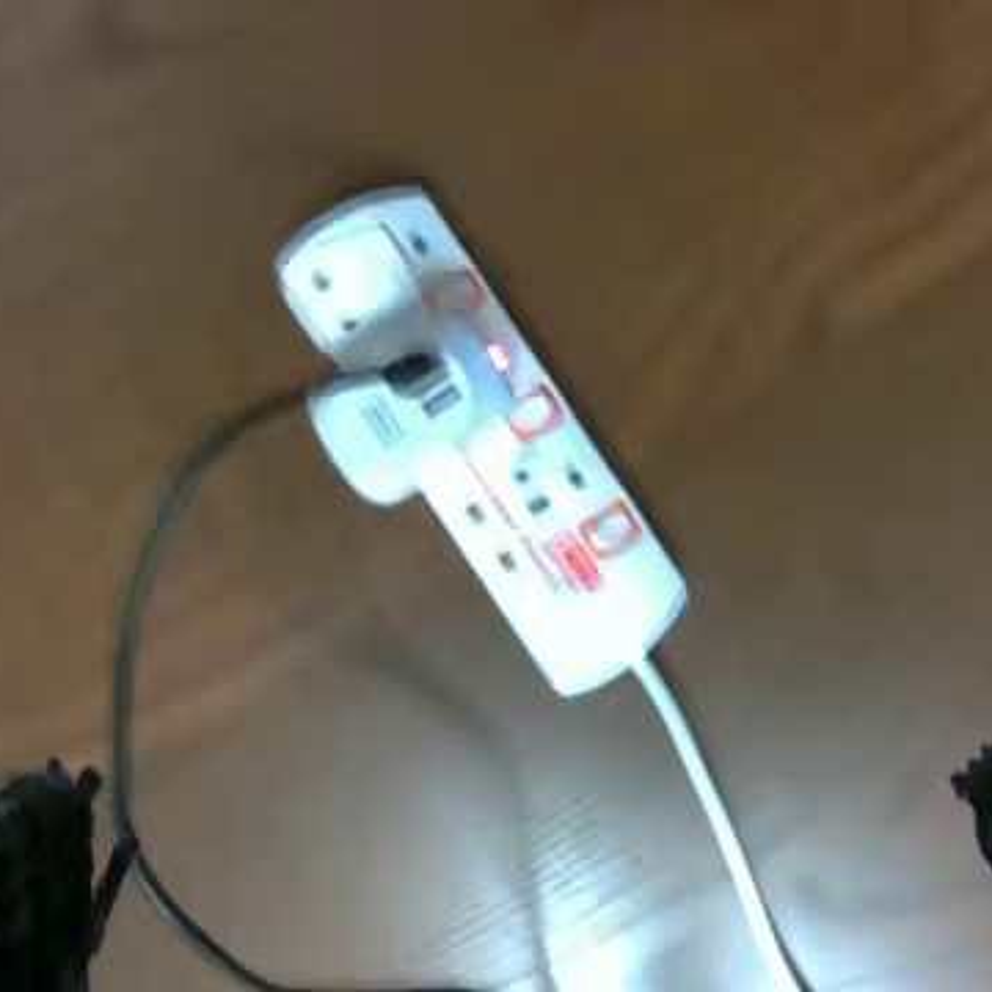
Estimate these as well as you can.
Q1. Need to know: does aligning with the white adapter at pixel (475,439) require a leftward move of the jaws? Return a boolean.
A1. true

Q2. How far in front of the end effector tip, along its axis, is the white adapter at pixel (475,439)? Use a full sentence.
A2. In the pointing direction, the distance still to close between the jaws and the white adapter at pixel (475,439) is 9.0 in.

